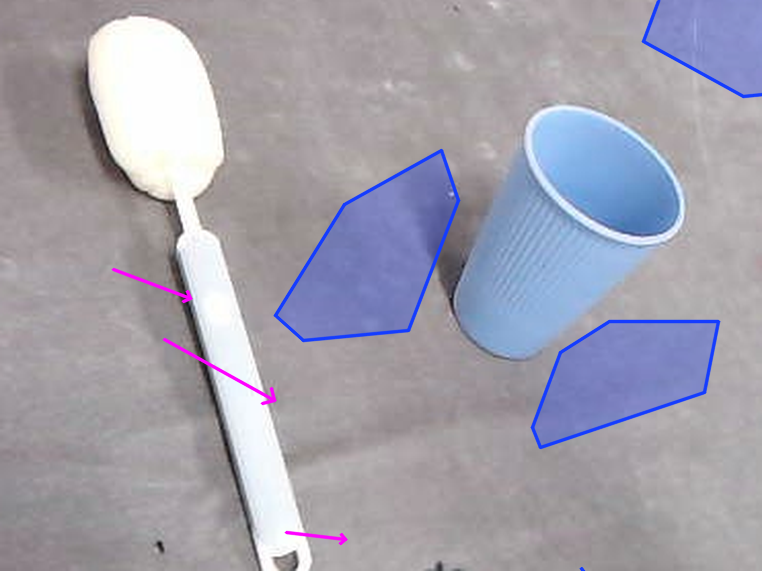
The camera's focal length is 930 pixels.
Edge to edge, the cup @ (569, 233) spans 3 inches.
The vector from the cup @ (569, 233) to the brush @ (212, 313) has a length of 6 inches.
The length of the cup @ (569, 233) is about 5 inches.
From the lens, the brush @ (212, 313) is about 16 inches away.
